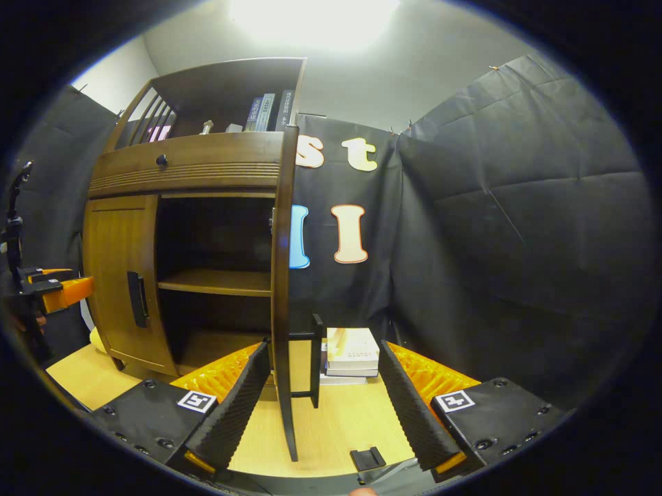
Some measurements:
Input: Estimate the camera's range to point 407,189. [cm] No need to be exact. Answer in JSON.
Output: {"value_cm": 104}
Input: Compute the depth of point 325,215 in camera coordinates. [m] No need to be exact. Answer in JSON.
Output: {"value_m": 1.05}
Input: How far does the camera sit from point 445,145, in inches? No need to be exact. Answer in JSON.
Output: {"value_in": 30}
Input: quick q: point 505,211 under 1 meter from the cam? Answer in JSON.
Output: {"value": true}
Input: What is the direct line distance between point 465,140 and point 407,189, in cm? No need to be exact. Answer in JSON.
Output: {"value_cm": 44}
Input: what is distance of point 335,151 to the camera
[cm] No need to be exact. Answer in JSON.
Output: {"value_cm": 110}
